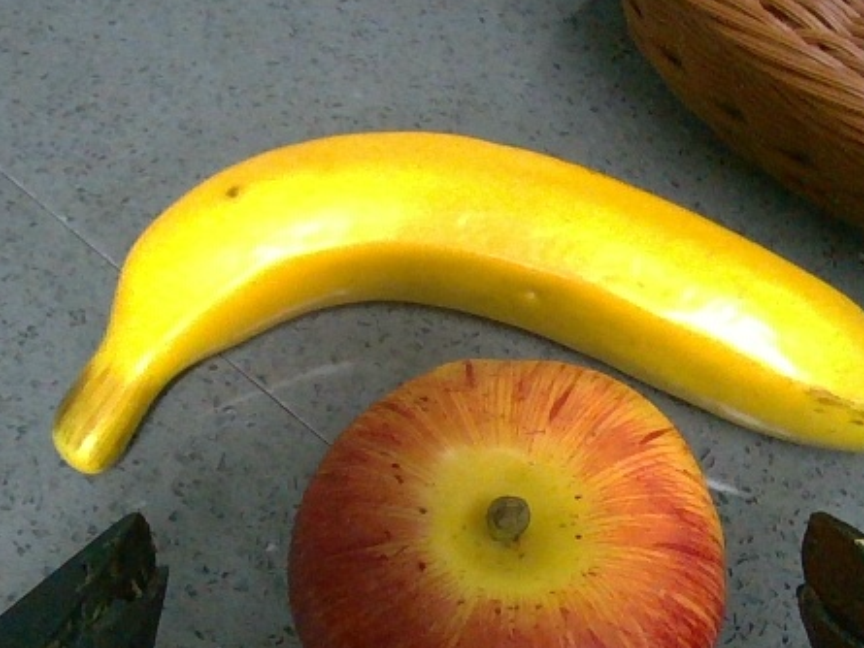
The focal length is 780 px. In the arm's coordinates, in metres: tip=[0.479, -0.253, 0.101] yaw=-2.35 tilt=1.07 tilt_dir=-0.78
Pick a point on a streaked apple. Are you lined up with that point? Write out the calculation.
Streaked apple: pixel (505, 575)
Going straight down, the gripper lands at: (459, 538)
Offset right in the image ≈ 0.006 m
Offset up in the image ≈ -0.006 m
Image right, in the arm's axes = (cos(yaw), sin(yaw)) = (cos(-2.35), sin(-2.35)) = (-0.703, -0.711)
Image up, in the arm's axes = (-sin(yaw), cos(yaw)) = (0.711, -0.703)
Move = offset right * image right + offset up * image up = 0.006 * (-0.703, -0.711) + (-0.006) * (0.711, -0.703) = (-0.008, 0.000) m
Target = tip + move = (0.479, -0.253) + (-0.008, 0.000) = (0.471, -0.253) m
Length of the move = sqrt((-0.008)^2 + 0.000^2) = 0.008 m
Lined up (within 0.02 m)? 0.008 < 0.02, so yes
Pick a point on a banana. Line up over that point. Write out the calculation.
Banana: pixel (513, 286)
Going straight down, the gripper lands at: (459, 538)
Offset right in the image ≈ 0.017 m
Offset up in the image ≈ 0.072 m
Image right, in the arm's axes = (cos(yaw), sin(yaw)) = (cos(-2.35), sin(-2.35)) = (-0.703, -0.711)
Image up, in the arm's axes = (-sin(yaw), cos(yaw)) = (0.711, -0.703)
Move = offset right * image right + offset up * image up = 0.017 * (-0.703, -0.711) + 0.072 * (0.711, -0.703) = (0.039, -0.063) m
Target = tip + move = (0.479, -0.253) + (0.039, -0.063) = (0.518, -0.316) m
Length of the move = sqrt(0.039^2 + (-0.063)^2) = 0.074 m
Lined up already (within 0.02 m)? 0.074 >= 0.02, so no
